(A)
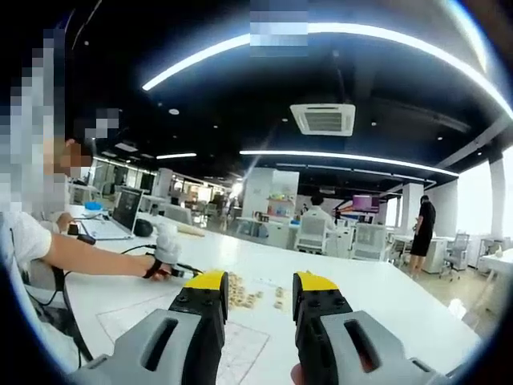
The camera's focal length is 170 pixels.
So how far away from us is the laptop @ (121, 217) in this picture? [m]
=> The laptop @ (121, 217) sits about 0.71 metres away.
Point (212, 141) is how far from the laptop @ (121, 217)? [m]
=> It's about 3.85 metres.
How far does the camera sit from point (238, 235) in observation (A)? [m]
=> About 4.26 metres from the camera.
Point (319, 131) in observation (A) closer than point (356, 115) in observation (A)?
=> no
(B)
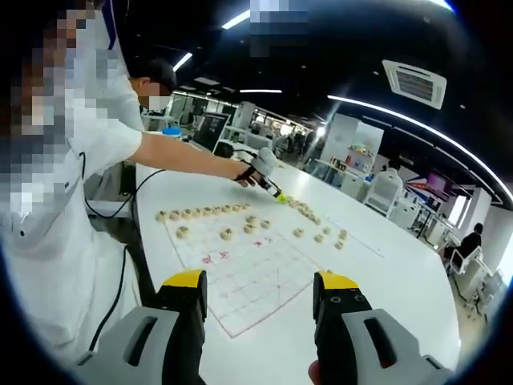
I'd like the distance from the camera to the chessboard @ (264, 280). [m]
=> That's 0.27 metres.
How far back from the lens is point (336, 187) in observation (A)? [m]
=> Around 5.27 metres.
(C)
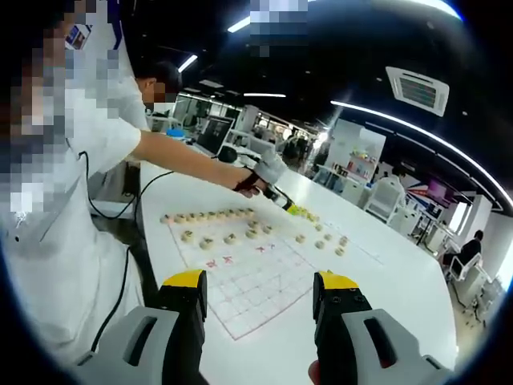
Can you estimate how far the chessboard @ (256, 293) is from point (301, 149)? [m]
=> 5.09 metres or so.
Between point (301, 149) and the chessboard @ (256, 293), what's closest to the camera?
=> The chessboard @ (256, 293) sits closer.
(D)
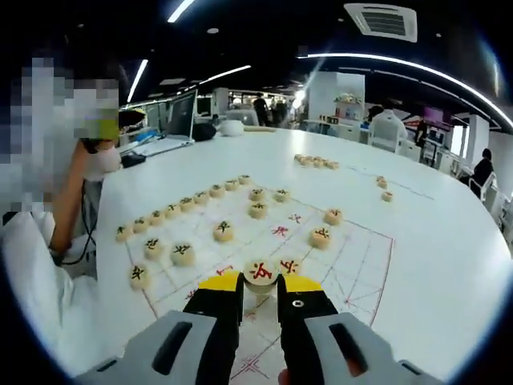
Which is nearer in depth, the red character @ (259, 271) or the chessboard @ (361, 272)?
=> Pretty sure it's the red character.
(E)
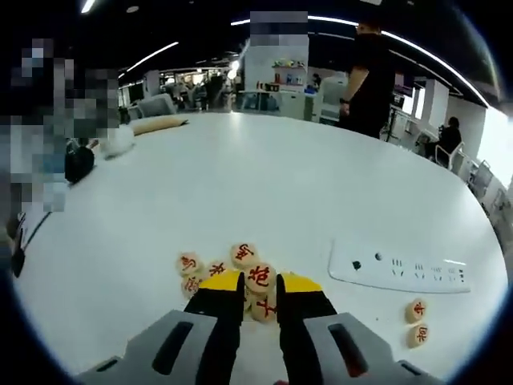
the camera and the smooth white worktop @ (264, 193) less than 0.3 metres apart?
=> yes
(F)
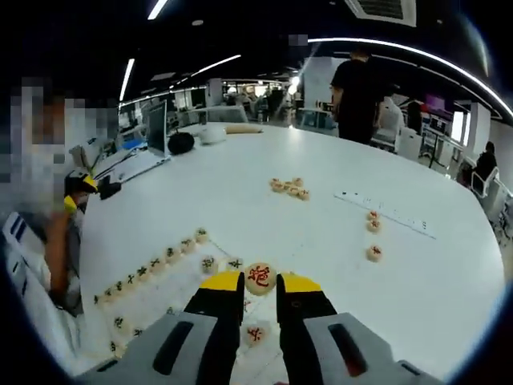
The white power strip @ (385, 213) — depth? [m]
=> Around 0.30 metres.
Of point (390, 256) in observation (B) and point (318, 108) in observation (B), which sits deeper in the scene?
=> Looks like point (318, 108) in observation (B).
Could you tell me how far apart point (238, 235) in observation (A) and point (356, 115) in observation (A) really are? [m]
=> Somewhere around 3.87 metres.
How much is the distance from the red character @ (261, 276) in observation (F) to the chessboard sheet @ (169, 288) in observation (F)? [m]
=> 0.18 metres
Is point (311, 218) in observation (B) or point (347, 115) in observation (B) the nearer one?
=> point (311, 218) in observation (B)
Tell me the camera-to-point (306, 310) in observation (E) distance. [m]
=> I'd estimate 0.06 metres.
